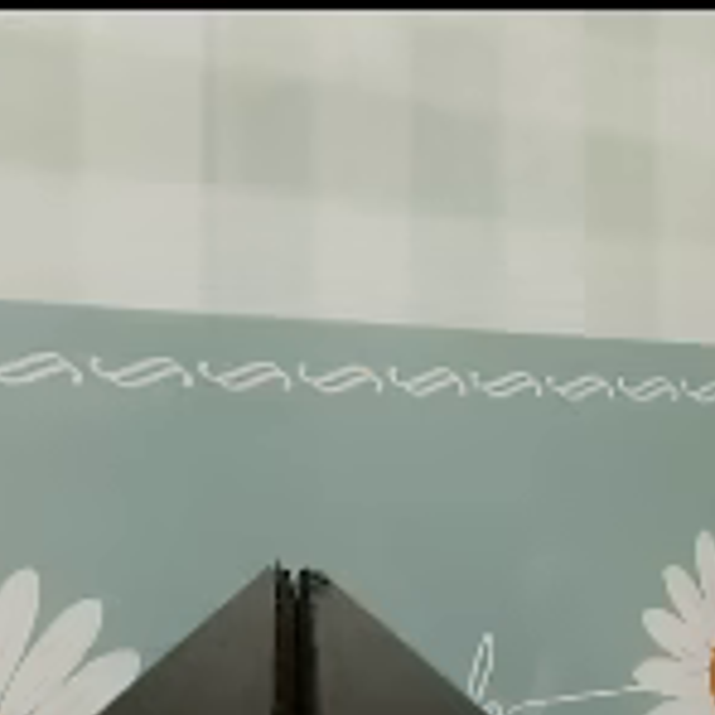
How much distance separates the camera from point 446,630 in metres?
0.40

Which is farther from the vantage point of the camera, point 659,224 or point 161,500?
point 659,224

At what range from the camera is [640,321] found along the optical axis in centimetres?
45.6

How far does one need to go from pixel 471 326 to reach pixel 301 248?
7.1 cm

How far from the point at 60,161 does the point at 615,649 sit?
26.8cm

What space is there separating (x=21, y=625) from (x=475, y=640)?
16.1cm

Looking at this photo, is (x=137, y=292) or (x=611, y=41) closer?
(x=137, y=292)

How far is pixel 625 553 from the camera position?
0.44 m

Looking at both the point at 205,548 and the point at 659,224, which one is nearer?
the point at 205,548

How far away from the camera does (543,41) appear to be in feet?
1.44

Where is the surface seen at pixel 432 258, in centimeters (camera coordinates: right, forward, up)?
(2.6, 40.5, 3.4)

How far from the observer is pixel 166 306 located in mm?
351

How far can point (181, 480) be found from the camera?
13.71 inches

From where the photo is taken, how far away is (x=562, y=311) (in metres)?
0.44

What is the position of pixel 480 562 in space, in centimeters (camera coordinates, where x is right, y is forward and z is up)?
(4.3, 40.6, -7.2)

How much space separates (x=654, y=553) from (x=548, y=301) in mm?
108

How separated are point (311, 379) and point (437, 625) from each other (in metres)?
0.10

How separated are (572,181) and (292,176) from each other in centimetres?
12.0

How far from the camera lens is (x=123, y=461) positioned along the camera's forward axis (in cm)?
33.9

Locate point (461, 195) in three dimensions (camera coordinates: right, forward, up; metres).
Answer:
(0.036, 0.414, 0.057)

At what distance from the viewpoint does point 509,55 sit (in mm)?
430
